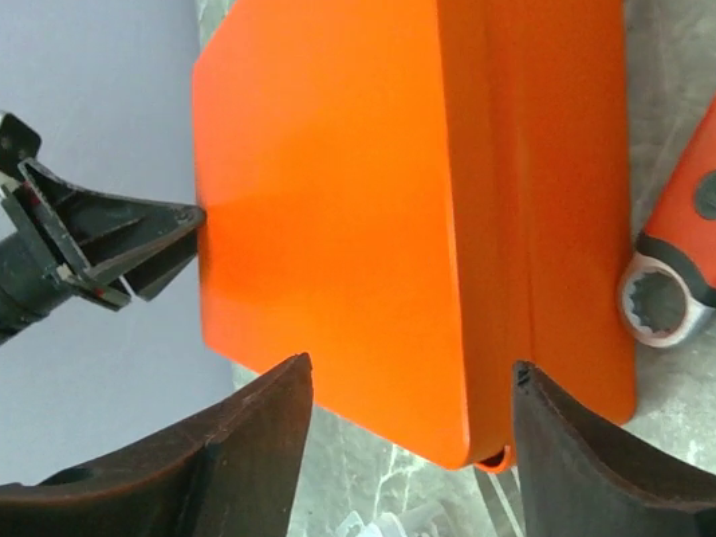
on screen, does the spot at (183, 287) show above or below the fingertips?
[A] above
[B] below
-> [A] above
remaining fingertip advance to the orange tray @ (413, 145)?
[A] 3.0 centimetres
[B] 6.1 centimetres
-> [B] 6.1 centimetres
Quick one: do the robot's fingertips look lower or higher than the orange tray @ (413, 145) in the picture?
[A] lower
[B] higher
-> [A] lower
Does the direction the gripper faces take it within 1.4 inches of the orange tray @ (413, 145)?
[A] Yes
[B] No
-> [A] Yes
